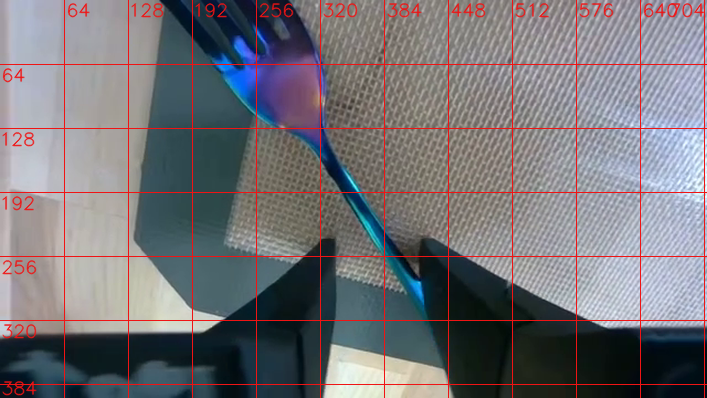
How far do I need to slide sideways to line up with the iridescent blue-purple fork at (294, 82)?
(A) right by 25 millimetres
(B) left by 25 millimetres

B

